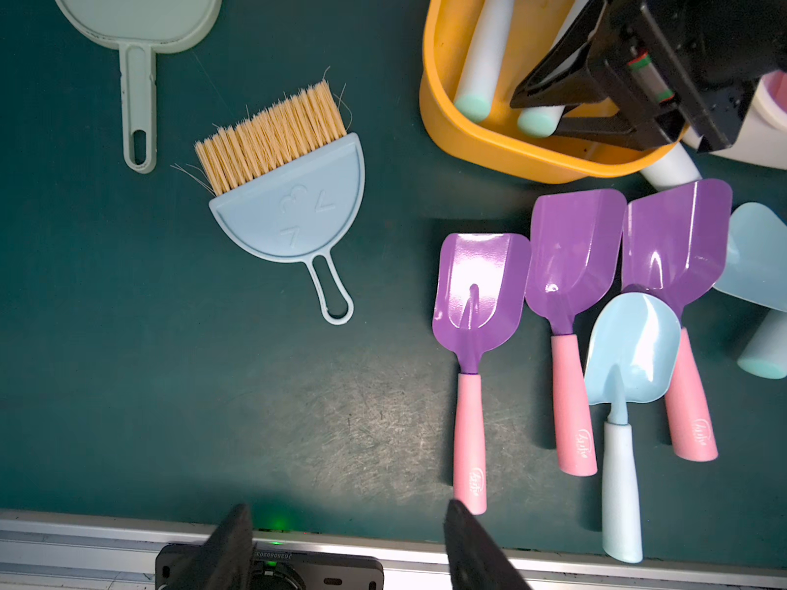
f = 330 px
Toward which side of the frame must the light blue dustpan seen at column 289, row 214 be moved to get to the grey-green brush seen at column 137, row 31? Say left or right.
Left
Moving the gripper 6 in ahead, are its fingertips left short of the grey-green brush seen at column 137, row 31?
Yes
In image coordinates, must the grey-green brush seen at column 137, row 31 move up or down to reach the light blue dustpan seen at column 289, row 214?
Down
